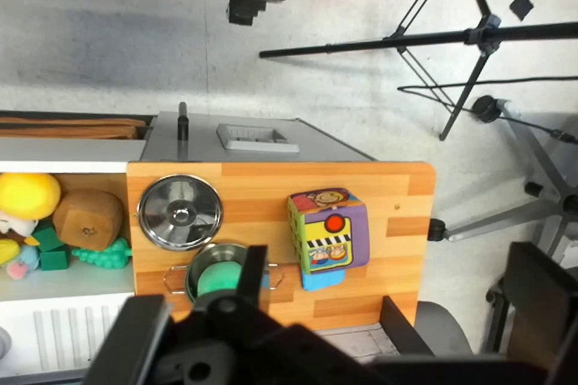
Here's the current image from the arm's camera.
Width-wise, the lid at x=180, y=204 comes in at 10 cm.
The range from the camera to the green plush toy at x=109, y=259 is 59 cm.
